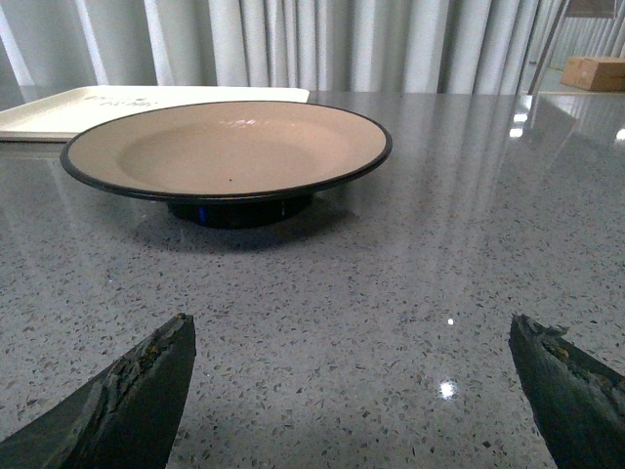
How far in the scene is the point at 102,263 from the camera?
8.80 inches

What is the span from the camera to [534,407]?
9.0 centimetres

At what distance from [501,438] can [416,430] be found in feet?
0.09

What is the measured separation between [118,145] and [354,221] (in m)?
0.18

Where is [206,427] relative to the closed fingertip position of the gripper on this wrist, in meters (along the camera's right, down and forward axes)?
(-0.045, 0.043, 0.035)

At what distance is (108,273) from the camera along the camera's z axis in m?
0.21

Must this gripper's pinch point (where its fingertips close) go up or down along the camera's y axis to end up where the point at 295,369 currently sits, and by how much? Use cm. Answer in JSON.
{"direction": "down", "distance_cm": 3.0}

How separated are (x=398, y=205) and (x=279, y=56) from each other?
0.48m

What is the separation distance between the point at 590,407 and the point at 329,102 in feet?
1.94

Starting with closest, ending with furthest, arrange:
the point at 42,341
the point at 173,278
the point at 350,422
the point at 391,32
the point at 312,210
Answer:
the point at 350,422
the point at 42,341
the point at 173,278
the point at 312,210
the point at 391,32

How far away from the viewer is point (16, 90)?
68.5 centimetres

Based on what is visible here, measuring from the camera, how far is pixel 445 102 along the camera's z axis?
626 millimetres

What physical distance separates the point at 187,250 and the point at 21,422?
4.62 inches

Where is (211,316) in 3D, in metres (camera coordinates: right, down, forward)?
(-0.048, 0.037, 0.184)

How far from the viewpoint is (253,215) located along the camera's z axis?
264mm

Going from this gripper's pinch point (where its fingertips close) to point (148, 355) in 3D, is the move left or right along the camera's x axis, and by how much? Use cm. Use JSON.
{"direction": "left", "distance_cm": 4.2}

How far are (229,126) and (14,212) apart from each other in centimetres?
18.1

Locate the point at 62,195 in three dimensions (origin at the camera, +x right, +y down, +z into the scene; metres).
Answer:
(-0.197, -0.034, 0.305)

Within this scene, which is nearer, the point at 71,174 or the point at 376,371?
the point at 376,371

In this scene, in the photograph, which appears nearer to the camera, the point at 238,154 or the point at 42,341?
the point at 42,341

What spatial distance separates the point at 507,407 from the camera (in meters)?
0.14

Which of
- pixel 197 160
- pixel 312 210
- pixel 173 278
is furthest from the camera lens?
pixel 197 160

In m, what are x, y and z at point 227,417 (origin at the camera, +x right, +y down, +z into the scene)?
(-0.031, 0.064, 0.138)

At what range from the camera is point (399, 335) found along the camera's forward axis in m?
0.17

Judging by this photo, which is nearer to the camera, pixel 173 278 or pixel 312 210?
pixel 173 278

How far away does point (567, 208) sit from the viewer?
0.29 m

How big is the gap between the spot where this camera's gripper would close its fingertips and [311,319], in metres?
0.08
